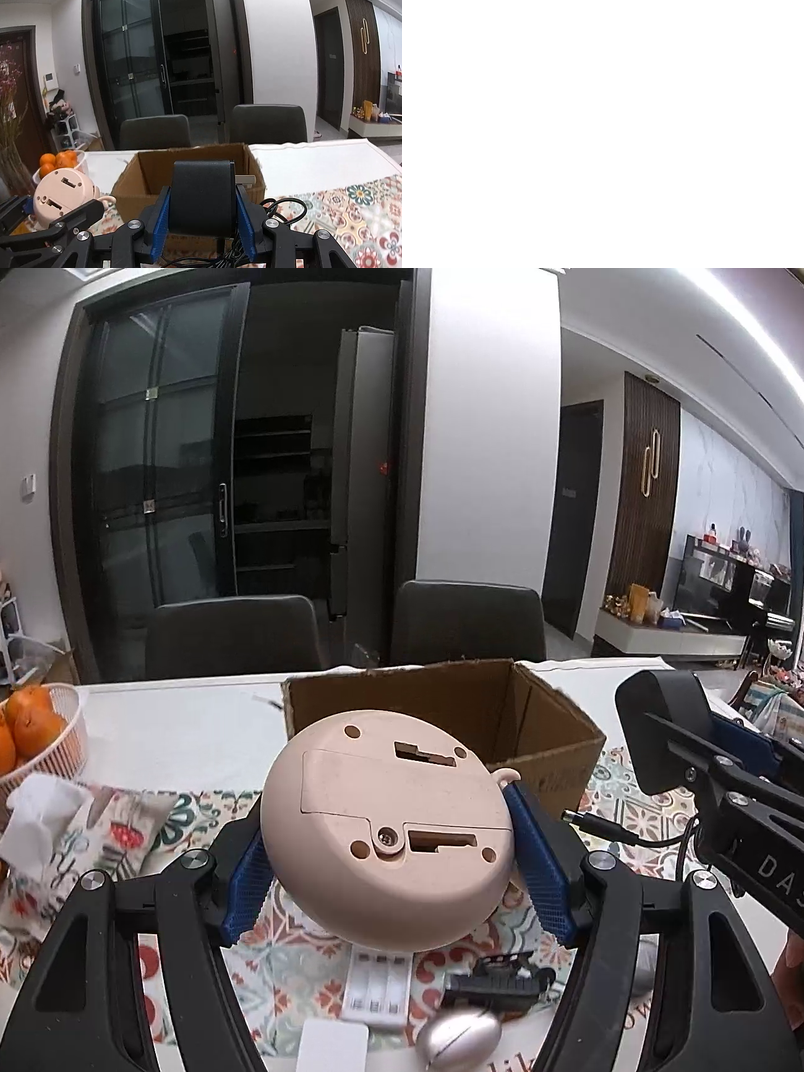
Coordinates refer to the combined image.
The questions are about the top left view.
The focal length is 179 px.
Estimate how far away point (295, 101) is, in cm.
133.7
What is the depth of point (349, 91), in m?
1.89
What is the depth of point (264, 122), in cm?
79.7
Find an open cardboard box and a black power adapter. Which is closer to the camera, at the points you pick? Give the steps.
Open cardboard box: pixel (153, 174), depth ≈ 38.3 cm
Black power adapter: pixel (202, 199), depth ≈ 10.1 cm
Depths: 10.1 < 38.3
Closer: black power adapter
